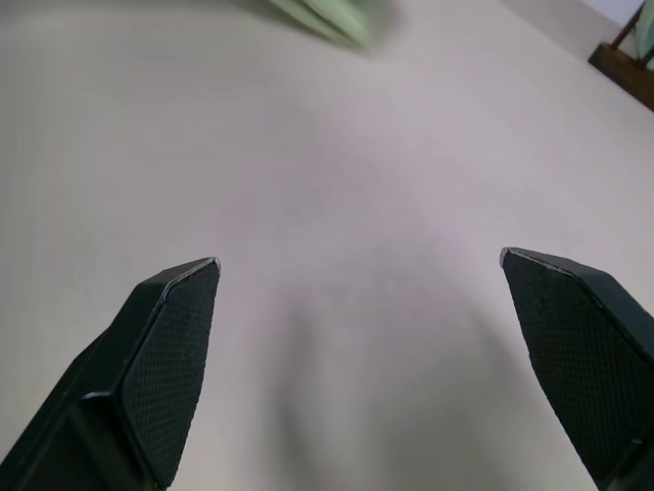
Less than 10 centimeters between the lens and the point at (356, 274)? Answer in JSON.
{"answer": false}
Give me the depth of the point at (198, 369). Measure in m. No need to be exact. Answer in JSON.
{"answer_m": 0.09}
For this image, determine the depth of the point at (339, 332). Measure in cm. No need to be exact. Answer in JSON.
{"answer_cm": 17}
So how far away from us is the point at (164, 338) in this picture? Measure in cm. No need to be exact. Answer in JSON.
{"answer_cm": 7}
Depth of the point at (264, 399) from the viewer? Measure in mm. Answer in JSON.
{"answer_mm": 142}
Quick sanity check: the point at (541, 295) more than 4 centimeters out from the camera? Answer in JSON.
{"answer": true}
